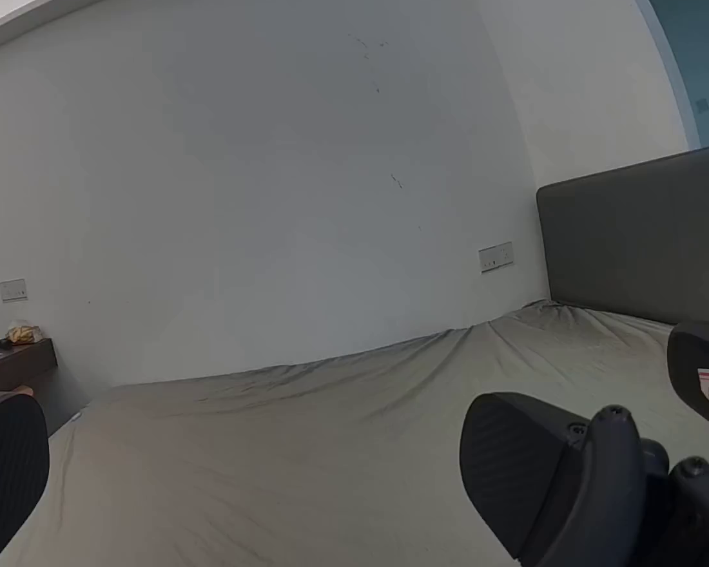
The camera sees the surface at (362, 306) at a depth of 148 cm.
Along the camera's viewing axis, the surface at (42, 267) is 120 cm out.
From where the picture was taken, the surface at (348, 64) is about 135 cm away.
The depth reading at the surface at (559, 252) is 147 cm.
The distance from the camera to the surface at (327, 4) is 130 cm.
